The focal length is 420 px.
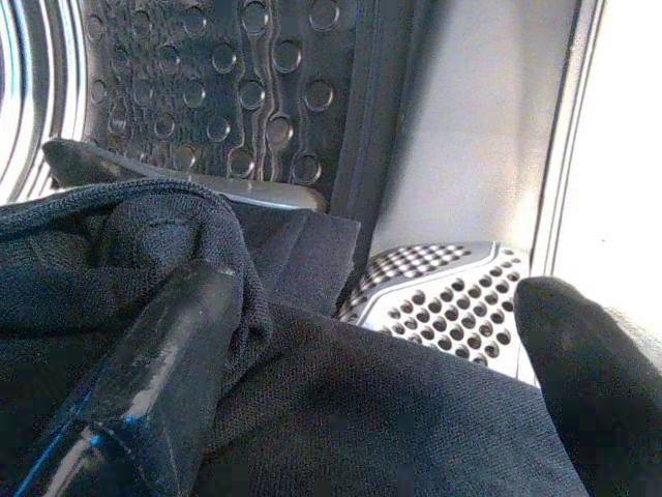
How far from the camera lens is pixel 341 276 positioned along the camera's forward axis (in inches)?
5.60

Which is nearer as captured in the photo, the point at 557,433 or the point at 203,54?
the point at 557,433

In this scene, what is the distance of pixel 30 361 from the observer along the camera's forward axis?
8.8 cm

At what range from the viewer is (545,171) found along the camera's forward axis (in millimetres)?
156

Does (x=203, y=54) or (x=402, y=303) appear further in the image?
(x=203, y=54)

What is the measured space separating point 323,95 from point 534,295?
0.20 m

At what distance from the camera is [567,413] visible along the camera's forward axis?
82 mm

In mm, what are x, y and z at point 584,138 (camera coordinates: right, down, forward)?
(94, -42, 161)

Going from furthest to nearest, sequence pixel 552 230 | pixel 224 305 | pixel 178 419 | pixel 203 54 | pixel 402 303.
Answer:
1. pixel 203 54
2. pixel 552 230
3. pixel 402 303
4. pixel 224 305
5. pixel 178 419

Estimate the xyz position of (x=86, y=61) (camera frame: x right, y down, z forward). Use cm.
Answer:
(-23.6, -17.5, 38.9)

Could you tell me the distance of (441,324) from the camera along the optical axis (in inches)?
5.43

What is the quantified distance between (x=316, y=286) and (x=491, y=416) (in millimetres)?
62

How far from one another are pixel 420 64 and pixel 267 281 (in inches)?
4.54

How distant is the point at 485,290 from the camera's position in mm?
142

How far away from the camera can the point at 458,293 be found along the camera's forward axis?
0.14 meters

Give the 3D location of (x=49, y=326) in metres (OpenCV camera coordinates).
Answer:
(-0.064, 0.017, 0.092)

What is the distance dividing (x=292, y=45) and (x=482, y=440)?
0.25 meters

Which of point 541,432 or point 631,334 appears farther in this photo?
point 541,432

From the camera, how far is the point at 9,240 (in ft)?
0.32

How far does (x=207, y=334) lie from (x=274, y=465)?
0.03 metres

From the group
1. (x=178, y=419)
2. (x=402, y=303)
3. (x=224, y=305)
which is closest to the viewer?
(x=178, y=419)

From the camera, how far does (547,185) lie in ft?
0.51

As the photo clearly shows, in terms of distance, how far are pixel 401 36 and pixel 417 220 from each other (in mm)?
90
